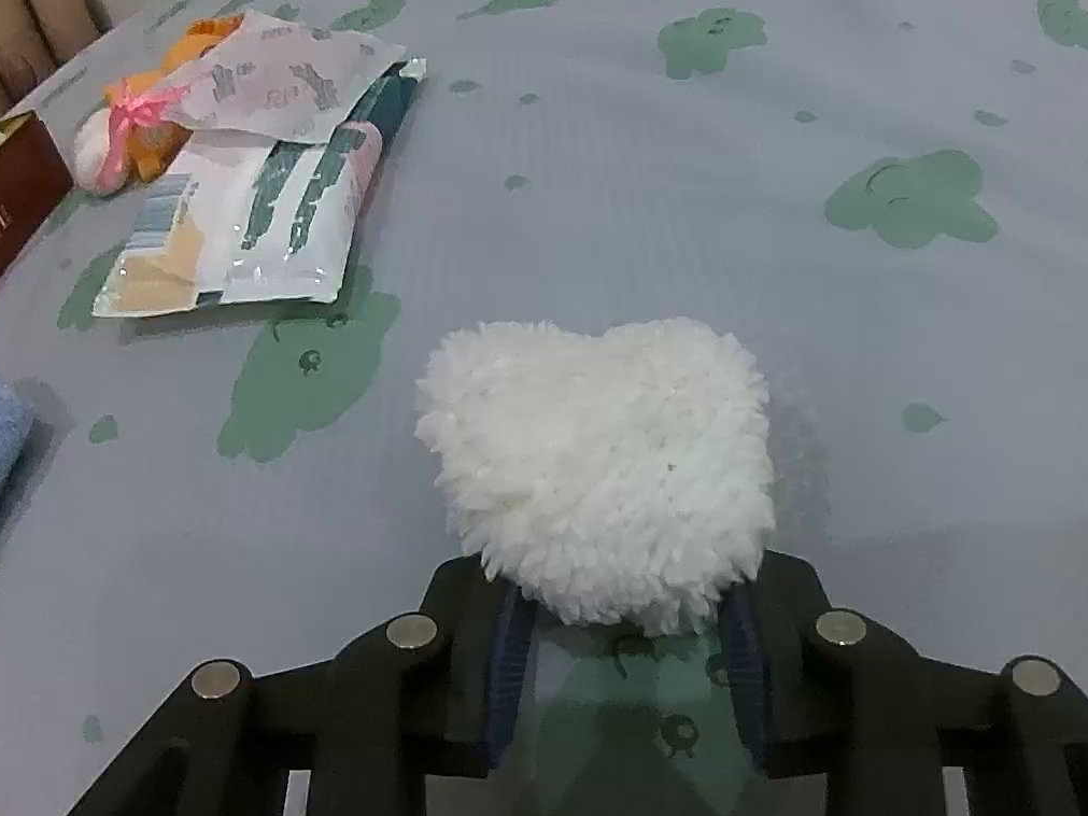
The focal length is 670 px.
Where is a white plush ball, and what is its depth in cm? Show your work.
Position in the image: (604, 470)
Edge pixels: (440, 481), (772, 473)
Size in pixels = sqrt((772 - 440)**2 + (481 - 473)**2) = 332 px
Physical size ~ 5.0 cm
Depth = focal length * physical size / size in pixels = 670 * 5.0 / 332 = 10.1 cm
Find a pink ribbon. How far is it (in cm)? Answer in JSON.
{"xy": [131, 111], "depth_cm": 18.4}
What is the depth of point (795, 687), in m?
0.068
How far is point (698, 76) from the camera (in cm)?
22.9
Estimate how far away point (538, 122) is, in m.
0.218
